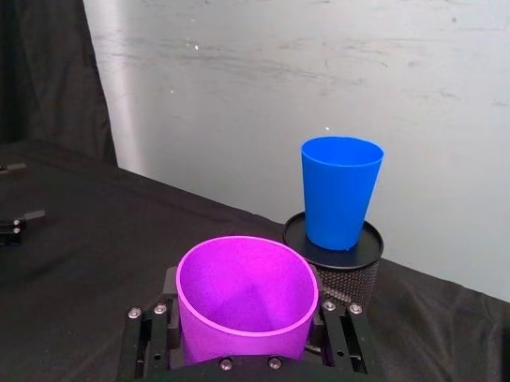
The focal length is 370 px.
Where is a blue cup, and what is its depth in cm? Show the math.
Position in the image: (331, 213)
Endpoints: (315, 243), (346, 136)
Size in pixels = √((346 - 315)² + (243 - 136)²) = 111 px
Physical size ≈ 9.5 cm
Depth = focal length × physical size / size in pixels = 370 × 9.5 / 111 = 31.7 cm
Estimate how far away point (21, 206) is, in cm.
57.0
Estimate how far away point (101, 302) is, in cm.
38.6
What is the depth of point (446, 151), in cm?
62.5
